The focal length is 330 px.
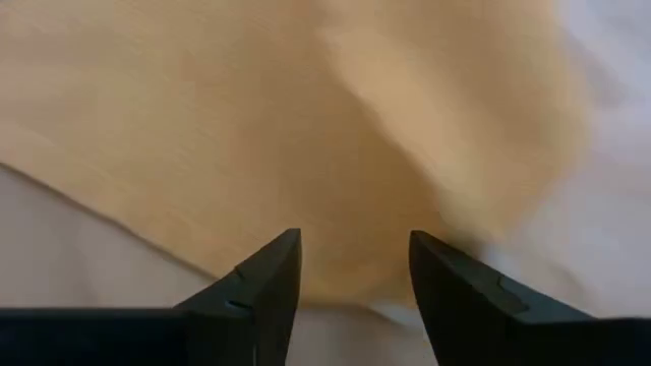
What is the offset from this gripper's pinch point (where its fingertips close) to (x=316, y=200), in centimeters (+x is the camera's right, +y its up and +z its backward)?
(-1.5, 1.2, -2.5)

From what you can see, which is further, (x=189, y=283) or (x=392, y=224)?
(x=392, y=224)

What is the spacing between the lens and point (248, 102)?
0.151m

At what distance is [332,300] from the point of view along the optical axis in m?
0.116

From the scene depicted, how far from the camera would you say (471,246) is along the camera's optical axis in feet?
0.448

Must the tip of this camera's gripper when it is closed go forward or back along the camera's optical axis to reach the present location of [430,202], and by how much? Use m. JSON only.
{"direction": "forward", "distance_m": 0.034}

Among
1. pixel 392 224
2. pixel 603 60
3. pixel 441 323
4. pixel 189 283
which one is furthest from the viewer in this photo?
pixel 603 60

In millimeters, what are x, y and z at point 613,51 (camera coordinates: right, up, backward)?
(223, 104, -255)

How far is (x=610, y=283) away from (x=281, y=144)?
161 mm

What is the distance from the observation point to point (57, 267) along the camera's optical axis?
103 mm

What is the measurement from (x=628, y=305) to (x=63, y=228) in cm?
22.7

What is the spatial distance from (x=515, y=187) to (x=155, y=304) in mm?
164

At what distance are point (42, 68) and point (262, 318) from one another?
0.486ft

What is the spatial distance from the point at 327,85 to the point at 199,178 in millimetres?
77

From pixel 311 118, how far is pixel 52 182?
0.334 ft

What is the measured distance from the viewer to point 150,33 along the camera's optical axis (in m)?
0.157

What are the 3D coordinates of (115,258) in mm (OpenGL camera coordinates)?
(-70, -24, -108)

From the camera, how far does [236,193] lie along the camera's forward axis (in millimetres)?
129

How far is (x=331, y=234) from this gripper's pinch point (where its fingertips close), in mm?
21

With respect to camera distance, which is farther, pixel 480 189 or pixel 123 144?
pixel 480 189

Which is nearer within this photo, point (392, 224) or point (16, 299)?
point (16, 299)

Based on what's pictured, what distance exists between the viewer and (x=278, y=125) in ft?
0.486

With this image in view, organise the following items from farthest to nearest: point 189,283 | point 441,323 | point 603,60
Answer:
1. point 603,60
2. point 189,283
3. point 441,323

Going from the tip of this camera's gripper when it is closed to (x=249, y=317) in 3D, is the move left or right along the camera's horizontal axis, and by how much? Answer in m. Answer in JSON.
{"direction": "left", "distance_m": 0.024}

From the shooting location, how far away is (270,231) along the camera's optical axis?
124mm

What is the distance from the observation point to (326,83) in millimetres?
164

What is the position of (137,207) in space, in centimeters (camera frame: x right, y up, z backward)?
(-6.8, -0.8, -11.8)
